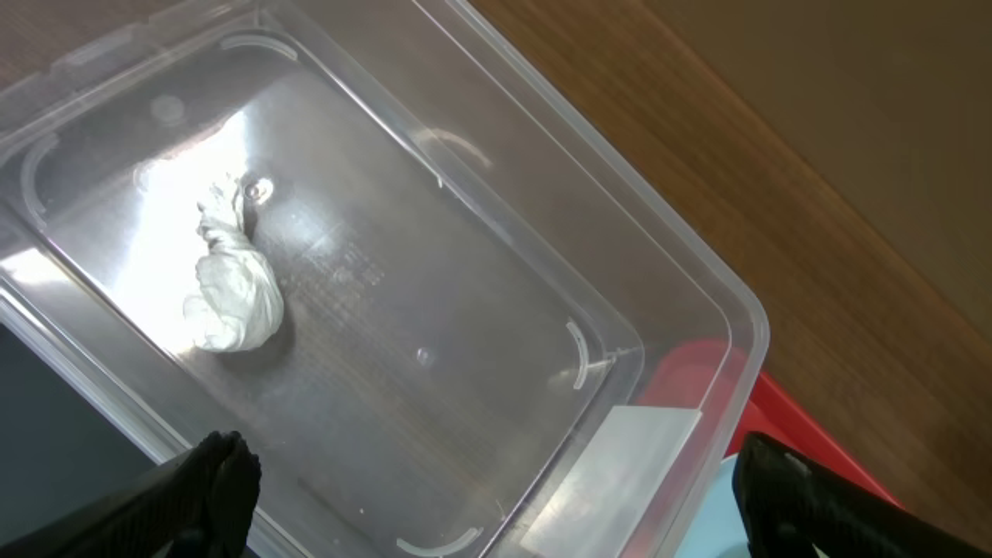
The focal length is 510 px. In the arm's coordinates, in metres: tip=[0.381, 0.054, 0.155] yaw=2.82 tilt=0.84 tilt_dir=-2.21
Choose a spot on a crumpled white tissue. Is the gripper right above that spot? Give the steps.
Crumpled white tissue: at (234, 295)
Where the gripper would land: (380, 453)
Offset right in the picture ~ -0.070 m
Offset up in the picture ~ 0.061 m
Picture right, in the arm's axes = (cos(yaw), sin(yaw)) = (cos(2.82), sin(2.82)) = (-0.949, 0.316)
Picture up, in the arm's axes = (-sin(yaw), cos(yaw)) = (-0.316, -0.949)
Move = offset right * picture right + offset up * picture up = -0.070 * (-0.949, 0.316) + 0.061 * (-0.316, -0.949) = (0.047, -0.080) m
Goal = tip + move = (0.381, 0.054) + (0.047, -0.080) = (0.428, -0.026) m
Distance to move = sqrt(0.047**2 + (-0.080)**2) = 0.093 m
Lined up (within 0.02 m)? 0.093 >= 0.02, so no
